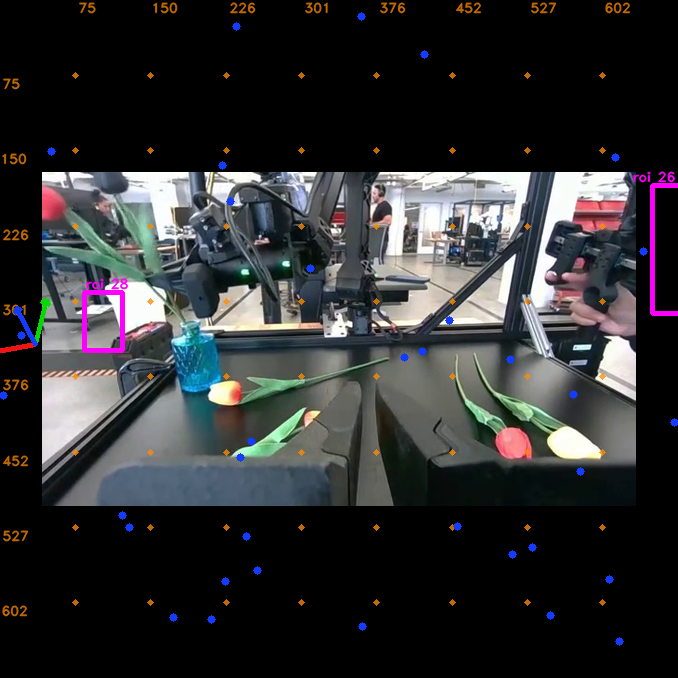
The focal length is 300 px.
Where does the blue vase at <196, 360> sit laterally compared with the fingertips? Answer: Close to 23 centimetres to the left.
